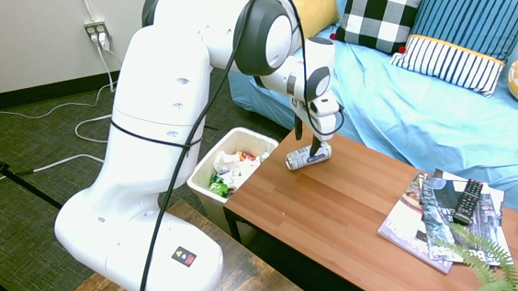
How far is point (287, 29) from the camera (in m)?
0.473
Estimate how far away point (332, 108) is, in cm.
95.7
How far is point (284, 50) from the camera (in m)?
0.477
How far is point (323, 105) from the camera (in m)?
0.955
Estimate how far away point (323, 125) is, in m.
0.965
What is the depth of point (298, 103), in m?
1.072
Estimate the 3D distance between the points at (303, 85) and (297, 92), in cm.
2.5
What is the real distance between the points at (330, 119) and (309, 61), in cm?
17.6
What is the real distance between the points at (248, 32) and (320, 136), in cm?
56.4
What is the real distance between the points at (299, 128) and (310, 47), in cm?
30.6
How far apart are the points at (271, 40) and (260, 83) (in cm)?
45.3
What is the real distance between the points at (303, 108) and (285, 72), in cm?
20.2
